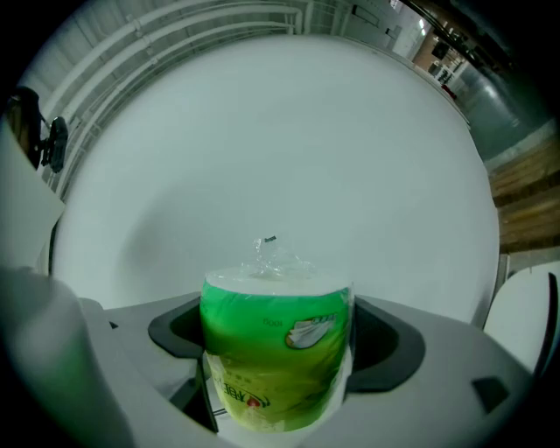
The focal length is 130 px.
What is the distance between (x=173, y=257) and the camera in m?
0.179

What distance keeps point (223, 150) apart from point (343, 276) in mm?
298

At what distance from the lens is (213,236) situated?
0.187m

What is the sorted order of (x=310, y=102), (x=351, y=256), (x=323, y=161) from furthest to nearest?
(x=310, y=102) > (x=323, y=161) > (x=351, y=256)

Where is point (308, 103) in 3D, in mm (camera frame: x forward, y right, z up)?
(250, 69, 293)

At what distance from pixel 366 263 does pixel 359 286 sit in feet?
0.121

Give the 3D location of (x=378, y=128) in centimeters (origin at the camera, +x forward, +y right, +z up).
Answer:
(24.2, 24.7, 24.3)

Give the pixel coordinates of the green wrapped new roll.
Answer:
(276,350)

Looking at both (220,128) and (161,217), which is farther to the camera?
(220,128)

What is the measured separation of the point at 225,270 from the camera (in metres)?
0.177

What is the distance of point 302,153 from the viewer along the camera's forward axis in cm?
21.7

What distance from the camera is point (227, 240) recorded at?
0.186 meters

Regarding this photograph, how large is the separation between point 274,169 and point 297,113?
0.540ft

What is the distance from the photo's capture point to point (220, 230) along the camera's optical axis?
189 mm

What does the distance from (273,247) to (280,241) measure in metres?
0.015

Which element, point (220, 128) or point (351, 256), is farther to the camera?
point (220, 128)

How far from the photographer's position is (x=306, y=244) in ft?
0.613

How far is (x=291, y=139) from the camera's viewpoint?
22.4 centimetres
